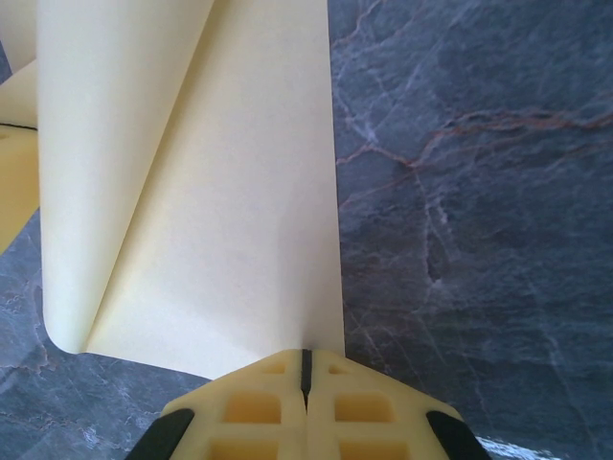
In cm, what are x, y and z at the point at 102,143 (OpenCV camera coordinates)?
(-4.6, -1.8, 8.2)

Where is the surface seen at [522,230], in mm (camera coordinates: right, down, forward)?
(35, 1, 61)

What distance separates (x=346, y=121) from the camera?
6.8 centimetres

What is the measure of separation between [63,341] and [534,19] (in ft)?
0.510

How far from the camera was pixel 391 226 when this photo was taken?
0.234ft

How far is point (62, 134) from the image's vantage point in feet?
0.272

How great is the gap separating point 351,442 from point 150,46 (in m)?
0.078

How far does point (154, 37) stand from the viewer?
0.229ft

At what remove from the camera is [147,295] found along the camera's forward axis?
111 millimetres

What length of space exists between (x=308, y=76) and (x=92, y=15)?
0.041 meters

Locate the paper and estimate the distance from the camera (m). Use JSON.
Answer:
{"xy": [211, 211], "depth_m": 0.089}

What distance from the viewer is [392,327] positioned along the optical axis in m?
0.079

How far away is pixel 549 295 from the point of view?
0.063 metres

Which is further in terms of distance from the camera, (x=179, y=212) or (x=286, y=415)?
(x=179, y=212)

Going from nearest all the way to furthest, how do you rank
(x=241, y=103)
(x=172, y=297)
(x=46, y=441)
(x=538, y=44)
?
(x=538, y=44), (x=241, y=103), (x=172, y=297), (x=46, y=441)

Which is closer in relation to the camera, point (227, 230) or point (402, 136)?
point (402, 136)

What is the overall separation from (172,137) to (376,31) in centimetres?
5.0

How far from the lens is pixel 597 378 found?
6.4 centimetres
